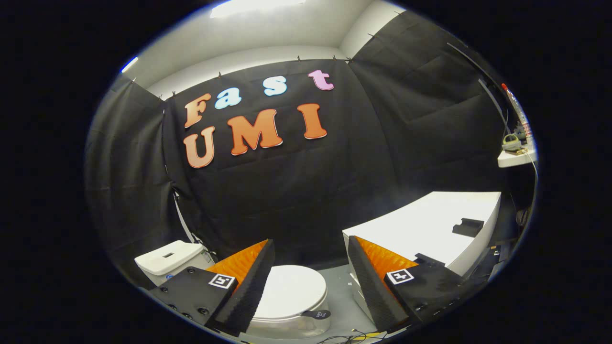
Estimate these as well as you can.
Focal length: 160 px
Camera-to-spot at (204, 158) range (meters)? Somewhere near 1.01 m.
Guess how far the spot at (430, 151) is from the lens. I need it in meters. Its depth is about 0.76 m.
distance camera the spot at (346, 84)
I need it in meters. 1.11 m, roughly.
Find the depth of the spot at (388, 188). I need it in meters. Maybe 1.11 m.
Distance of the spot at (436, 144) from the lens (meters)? It's 0.69 m away.
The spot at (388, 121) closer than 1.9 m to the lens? Yes
